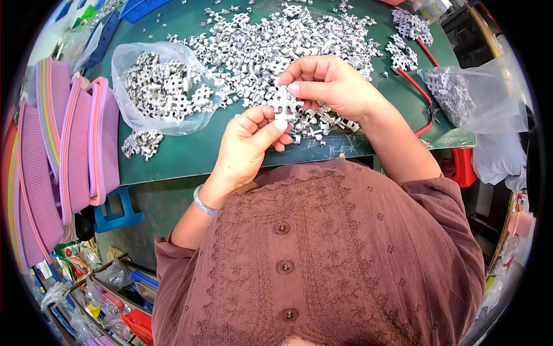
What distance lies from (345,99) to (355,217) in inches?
4.66

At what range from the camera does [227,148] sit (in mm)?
203

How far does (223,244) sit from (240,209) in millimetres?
41

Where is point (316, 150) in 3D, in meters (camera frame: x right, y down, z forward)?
(0.075, -0.036, 0.279)

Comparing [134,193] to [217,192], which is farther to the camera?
[134,193]

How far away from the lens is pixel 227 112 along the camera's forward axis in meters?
0.29

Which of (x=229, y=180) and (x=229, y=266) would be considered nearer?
(x=229, y=266)

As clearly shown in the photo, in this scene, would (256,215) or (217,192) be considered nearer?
(256,215)

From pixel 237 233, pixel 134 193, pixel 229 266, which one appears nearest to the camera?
pixel 229 266

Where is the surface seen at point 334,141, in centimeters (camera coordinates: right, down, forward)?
(10.5, -5.2, 27.3)

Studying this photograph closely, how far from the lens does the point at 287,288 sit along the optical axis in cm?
12.3

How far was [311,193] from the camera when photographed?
0.18 meters

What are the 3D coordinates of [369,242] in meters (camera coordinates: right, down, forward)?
(0.087, 0.061, 0.130)

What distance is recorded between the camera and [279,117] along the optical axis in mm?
207

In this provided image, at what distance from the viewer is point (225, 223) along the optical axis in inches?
6.92

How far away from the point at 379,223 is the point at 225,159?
0.588 feet

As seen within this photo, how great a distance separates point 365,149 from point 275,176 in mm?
162

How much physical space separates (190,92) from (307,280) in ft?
1.12

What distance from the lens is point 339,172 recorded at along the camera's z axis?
0.19 meters

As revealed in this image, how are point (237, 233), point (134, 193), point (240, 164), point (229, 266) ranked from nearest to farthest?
point (229, 266) < point (237, 233) < point (240, 164) < point (134, 193)

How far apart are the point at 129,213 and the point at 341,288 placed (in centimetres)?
144.3

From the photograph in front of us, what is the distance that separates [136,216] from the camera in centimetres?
106.8

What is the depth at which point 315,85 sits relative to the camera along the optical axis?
0.558 ft
